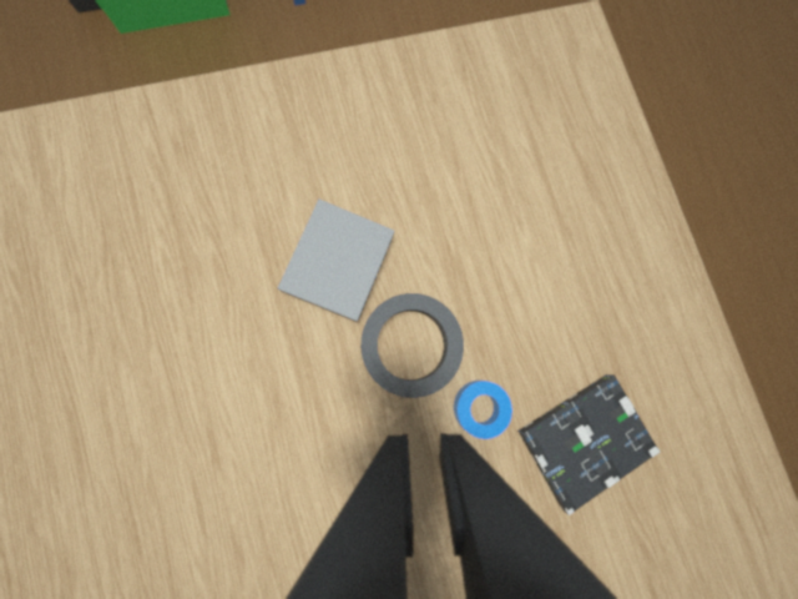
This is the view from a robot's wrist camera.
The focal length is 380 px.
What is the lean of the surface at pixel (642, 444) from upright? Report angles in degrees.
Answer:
90°
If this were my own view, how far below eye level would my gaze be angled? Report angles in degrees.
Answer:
80°
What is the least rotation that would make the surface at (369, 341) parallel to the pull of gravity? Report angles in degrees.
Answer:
90°
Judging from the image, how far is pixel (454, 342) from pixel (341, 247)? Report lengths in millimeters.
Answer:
160 millimeters
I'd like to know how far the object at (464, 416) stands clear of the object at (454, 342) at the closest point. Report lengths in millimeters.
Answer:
19 millimeters
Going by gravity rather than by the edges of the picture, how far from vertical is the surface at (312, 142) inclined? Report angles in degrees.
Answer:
90°
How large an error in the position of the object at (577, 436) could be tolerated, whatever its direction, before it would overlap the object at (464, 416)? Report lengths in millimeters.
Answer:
19 millimeters
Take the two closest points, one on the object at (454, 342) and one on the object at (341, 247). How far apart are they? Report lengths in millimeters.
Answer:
9 millimeters
